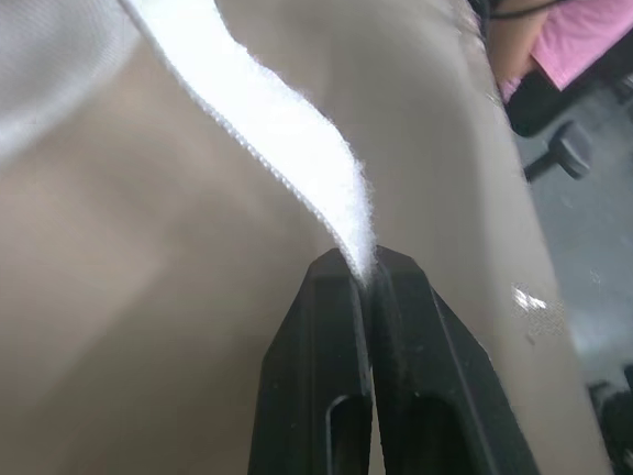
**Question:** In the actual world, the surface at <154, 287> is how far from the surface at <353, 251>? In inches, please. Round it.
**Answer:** 2

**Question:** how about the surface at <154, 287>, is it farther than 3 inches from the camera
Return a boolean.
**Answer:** True

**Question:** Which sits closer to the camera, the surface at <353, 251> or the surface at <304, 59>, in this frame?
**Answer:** surface at <353, 251>

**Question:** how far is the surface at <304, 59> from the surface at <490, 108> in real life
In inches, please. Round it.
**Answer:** 6

